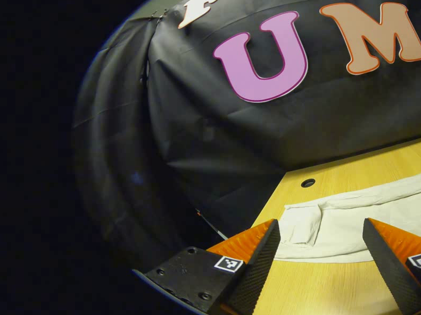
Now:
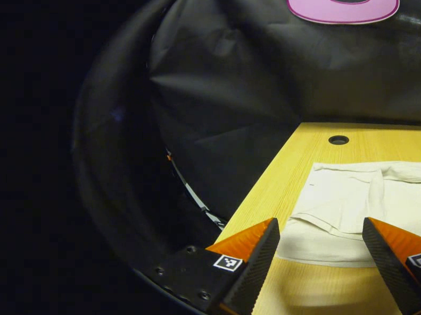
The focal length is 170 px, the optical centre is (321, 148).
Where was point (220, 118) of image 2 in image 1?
[226, 182]
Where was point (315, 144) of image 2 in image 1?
[291, 190]
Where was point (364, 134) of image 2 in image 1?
[327, 172]
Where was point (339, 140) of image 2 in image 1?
[308, 182]
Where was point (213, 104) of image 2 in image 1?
[218, 174]
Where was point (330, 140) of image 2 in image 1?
[302, 184]
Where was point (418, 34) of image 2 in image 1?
[337, 77]
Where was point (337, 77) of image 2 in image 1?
[291, 138]
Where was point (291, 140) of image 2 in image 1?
[277, 190]
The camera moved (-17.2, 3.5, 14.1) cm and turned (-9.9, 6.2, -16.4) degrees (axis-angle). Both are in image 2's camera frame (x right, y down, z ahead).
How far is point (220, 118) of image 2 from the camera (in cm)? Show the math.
Match in image 1: (226, 182)
Lens distortion: too large to triangulate
Depth ≈ 44.2 cm
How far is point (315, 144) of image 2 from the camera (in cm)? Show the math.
Match in image 1: (291, 190)
Lens distortion: too large to triangulate
Depth ≈ 41.2 cm
